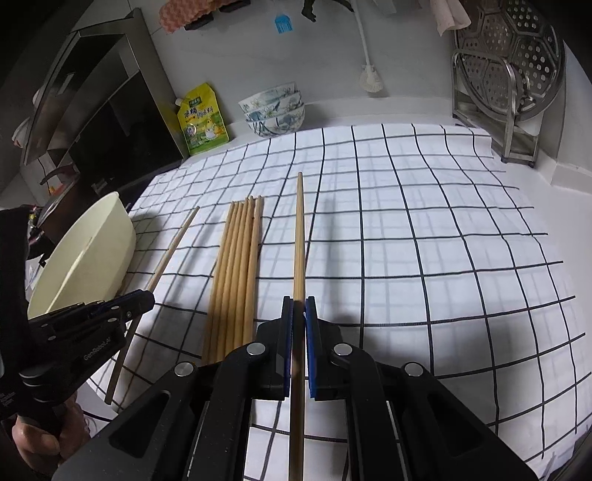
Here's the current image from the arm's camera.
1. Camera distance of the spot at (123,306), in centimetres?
~13.5 cm
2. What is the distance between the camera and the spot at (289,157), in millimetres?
~328 mm
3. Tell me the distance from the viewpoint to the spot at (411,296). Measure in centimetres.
~14.6 cm
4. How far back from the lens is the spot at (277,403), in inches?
~4.8 in
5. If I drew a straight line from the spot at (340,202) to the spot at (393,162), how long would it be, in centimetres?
~10.8 cm
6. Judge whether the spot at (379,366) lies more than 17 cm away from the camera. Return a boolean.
false
